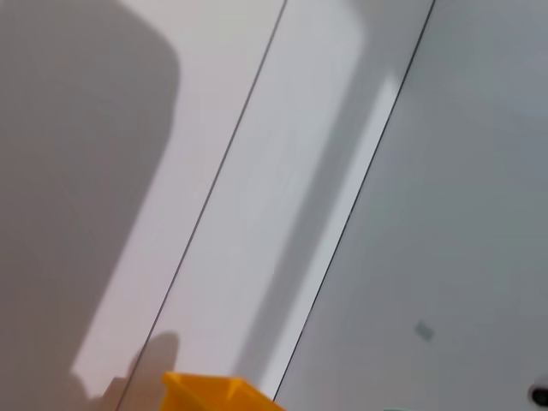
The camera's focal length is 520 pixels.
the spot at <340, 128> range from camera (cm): 83.7
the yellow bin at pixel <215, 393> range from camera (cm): 62.9
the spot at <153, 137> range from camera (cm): 54.1
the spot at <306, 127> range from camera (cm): 75.9
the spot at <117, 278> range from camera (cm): 56.2
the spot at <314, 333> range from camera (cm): 94.9
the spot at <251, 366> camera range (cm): 85.6
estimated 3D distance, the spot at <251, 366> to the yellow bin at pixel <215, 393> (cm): 23.3
